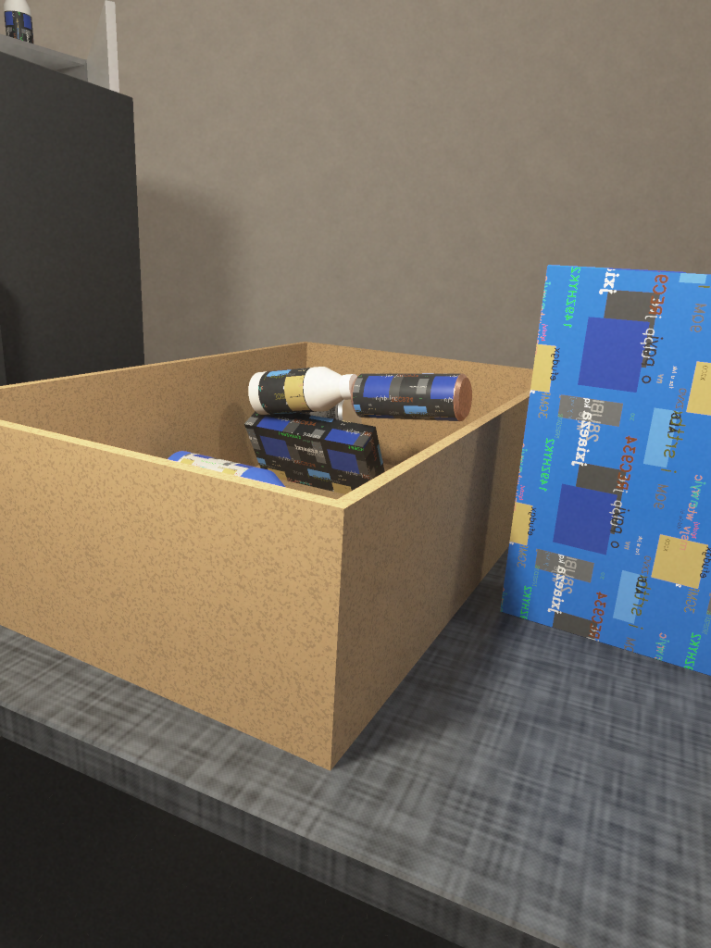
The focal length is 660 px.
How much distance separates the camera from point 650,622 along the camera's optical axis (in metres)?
0.531

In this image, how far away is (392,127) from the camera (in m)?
2.777

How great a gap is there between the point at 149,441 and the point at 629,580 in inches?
20.62

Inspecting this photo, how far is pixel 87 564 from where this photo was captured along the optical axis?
46.1 cm

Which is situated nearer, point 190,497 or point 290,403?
point 190,497

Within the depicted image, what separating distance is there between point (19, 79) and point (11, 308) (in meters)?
0.232

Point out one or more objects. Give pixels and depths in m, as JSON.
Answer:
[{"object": "box", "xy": [316, 450], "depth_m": 0.828}, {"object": "can", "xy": [412, 396], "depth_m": 0.738}]

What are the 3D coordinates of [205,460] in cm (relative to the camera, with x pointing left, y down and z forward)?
(17.0, -1.5, 74.6)

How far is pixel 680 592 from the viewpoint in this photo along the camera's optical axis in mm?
513

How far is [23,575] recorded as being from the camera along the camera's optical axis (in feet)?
1.641

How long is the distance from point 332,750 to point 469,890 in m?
0.107

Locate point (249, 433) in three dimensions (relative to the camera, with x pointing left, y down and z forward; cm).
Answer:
(13.9, -5.3, 86.7)

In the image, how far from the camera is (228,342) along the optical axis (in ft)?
9.610

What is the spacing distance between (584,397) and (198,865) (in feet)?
3.769

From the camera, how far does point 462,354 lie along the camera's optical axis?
3143 mm

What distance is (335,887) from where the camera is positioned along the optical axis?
0.356m

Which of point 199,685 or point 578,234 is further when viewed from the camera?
point 578,234

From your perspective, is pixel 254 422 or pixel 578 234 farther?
pixel 578 234
